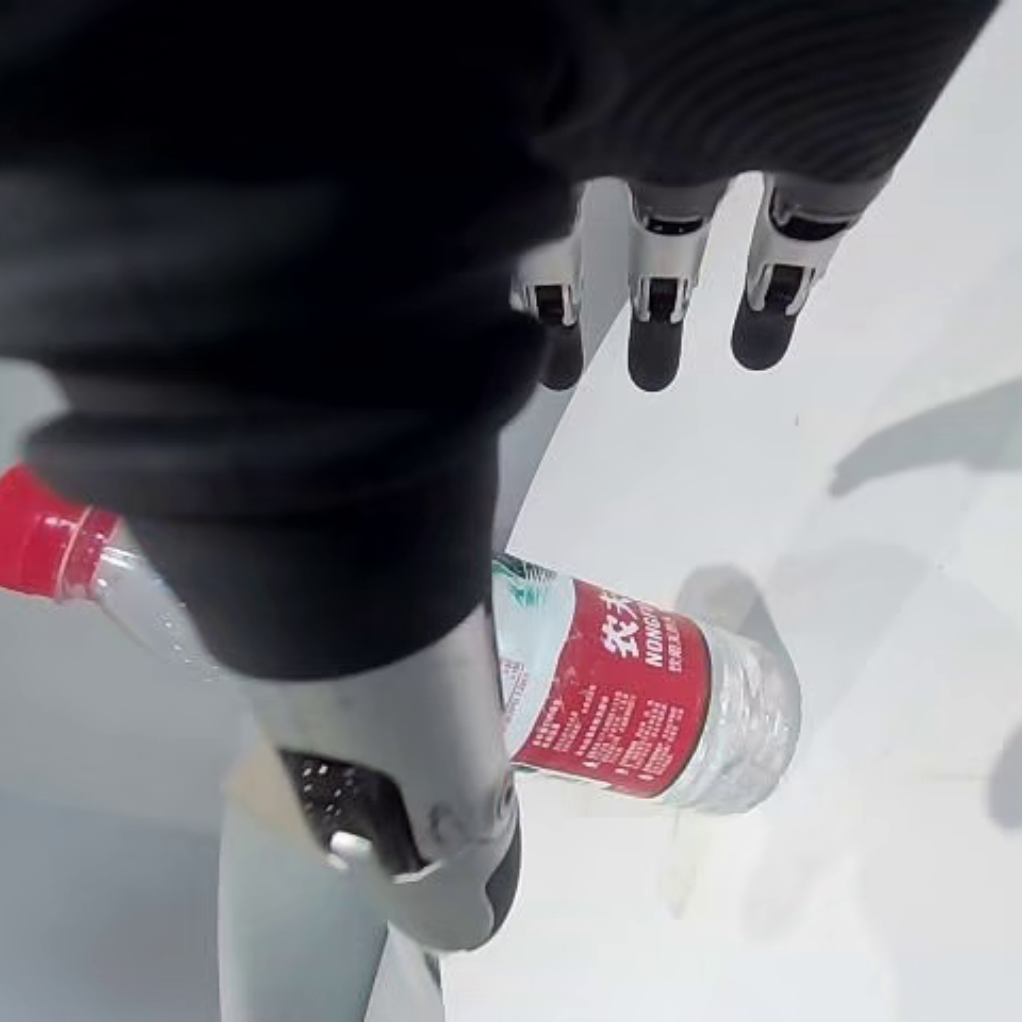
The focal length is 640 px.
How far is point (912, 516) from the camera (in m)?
0.186
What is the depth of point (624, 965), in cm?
22.5
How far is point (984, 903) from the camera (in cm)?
13.2
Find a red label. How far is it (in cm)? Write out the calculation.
Pixel: (624, 712)
Edge pixels: (596, 779), (655, 608)
Size in the image = sqrt((655 - 596)**2 + (779 - 608)**2) = 181 px
True size ~ 5.2 cm
Depth = focal length * true size / size in the image = 640 * 5.2 / 181 = 18.4 cm
